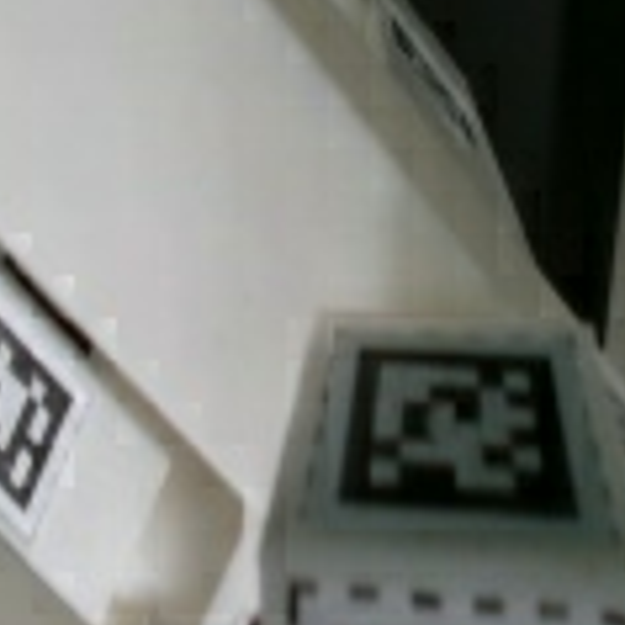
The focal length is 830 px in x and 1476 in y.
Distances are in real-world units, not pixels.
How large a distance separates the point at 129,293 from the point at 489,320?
4.2cm

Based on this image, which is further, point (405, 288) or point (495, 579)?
point (405, 288)

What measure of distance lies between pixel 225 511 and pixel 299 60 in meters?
0.10

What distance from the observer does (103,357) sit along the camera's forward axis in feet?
0.58

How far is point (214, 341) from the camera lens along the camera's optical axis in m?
0.10

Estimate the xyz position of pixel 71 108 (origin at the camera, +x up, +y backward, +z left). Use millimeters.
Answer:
(12, -93, 26)

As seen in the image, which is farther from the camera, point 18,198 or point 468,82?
point 468,82

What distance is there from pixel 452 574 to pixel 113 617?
143mm

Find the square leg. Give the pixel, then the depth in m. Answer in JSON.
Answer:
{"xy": [447, 595], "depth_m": 0.063}

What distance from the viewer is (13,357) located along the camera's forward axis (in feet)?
0.58

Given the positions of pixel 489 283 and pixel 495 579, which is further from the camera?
pixel 489 283

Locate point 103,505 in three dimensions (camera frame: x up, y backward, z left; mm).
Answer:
(-23, -185, 45)

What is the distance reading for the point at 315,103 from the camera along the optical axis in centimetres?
9.1

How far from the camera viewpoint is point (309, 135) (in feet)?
0.30

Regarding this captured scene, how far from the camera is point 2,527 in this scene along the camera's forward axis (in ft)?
0.61

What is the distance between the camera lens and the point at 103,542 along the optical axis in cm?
18.7

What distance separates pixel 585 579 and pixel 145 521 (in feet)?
0.45

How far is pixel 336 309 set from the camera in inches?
3.82
